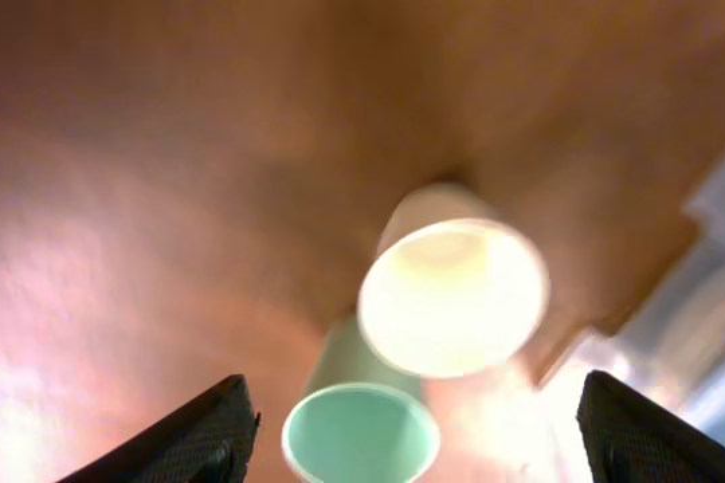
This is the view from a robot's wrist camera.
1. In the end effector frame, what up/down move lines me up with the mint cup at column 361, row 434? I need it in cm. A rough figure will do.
down: 15 centimeters
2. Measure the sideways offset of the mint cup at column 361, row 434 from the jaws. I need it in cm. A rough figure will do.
left: 4 centimeters
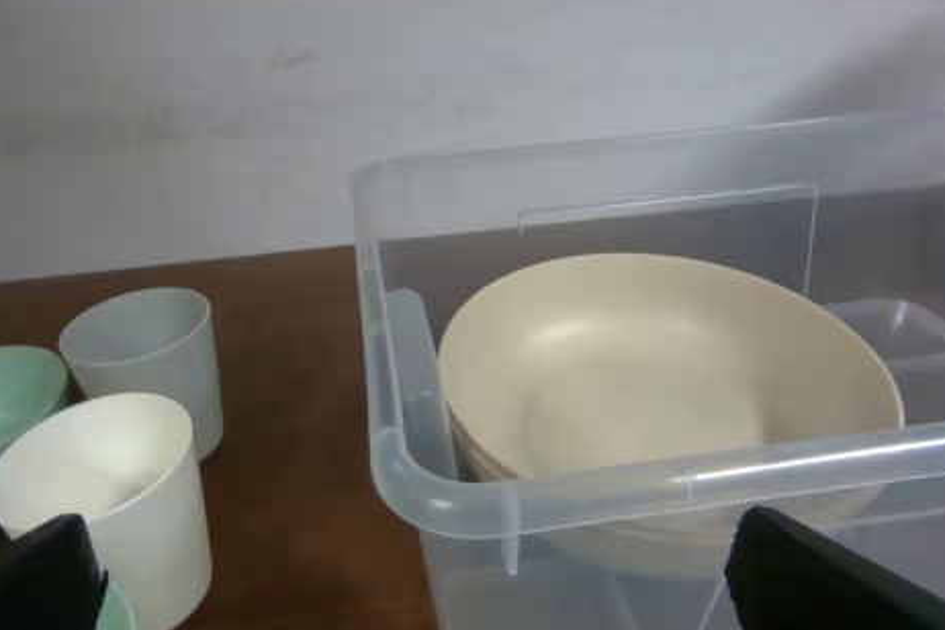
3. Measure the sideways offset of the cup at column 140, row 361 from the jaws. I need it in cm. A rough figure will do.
left: 14 centimeters
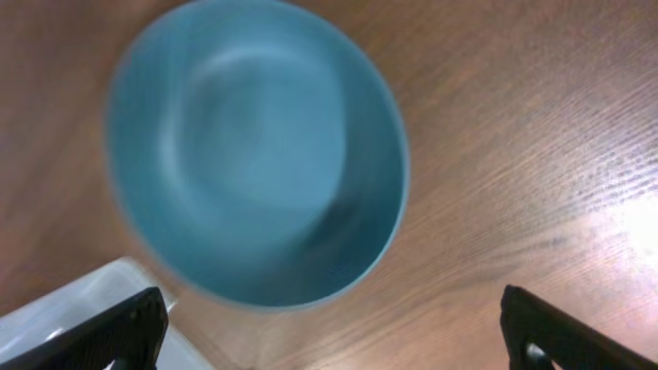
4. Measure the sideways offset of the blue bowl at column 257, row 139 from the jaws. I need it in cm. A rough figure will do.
left: 5 centimeters
